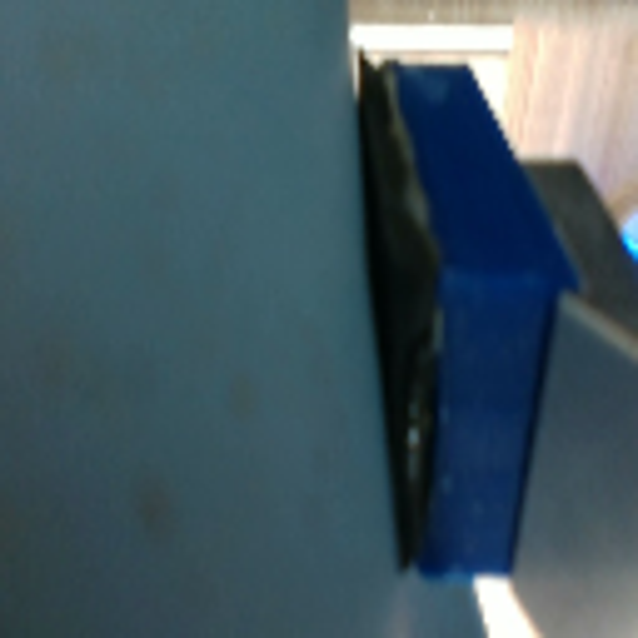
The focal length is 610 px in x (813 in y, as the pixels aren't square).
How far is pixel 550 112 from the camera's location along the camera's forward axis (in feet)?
1.882

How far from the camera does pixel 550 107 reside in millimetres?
572

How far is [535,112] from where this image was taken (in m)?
0.573

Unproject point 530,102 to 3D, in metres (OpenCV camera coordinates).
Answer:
(0.194, -0.148, 0.570)

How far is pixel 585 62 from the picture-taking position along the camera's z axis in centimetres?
56.0

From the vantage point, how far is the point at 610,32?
0.552 meters

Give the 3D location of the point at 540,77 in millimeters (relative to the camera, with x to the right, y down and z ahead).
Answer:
(200, -163, 563)

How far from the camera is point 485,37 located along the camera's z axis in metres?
0.550

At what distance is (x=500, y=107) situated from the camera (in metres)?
0.570

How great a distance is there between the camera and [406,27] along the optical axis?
1.782ft

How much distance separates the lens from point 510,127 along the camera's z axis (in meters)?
0.576
